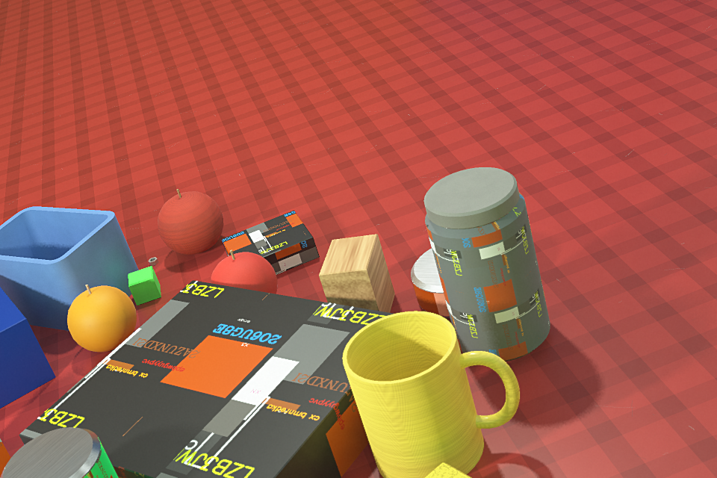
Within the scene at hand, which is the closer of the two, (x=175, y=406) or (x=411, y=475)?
(x=411, y=475)

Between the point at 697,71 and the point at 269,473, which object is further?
the point at 697,71

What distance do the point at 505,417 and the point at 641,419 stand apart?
10.2 centimetres

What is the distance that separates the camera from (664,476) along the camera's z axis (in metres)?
0.737

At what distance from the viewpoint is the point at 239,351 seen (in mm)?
901

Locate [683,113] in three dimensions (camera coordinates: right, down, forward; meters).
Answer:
(0.362, -0.140, 1.182)

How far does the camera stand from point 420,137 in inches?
51.33

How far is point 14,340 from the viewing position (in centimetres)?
101.4

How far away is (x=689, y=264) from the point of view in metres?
0.939

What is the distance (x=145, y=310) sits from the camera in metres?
1.117

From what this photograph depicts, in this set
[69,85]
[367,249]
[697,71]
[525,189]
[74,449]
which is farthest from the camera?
[69,85]

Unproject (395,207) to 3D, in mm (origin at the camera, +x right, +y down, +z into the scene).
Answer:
(41, -35, 1169)

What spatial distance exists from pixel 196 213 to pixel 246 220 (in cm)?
9.1

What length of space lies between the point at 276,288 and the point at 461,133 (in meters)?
0.363

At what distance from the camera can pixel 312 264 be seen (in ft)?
3.641

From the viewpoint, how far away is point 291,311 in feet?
3.060

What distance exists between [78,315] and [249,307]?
7.49 inches

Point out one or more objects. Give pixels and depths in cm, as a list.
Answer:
- mug (423, 402): 74.5 cm
- box (276, 242): 111.4 cm
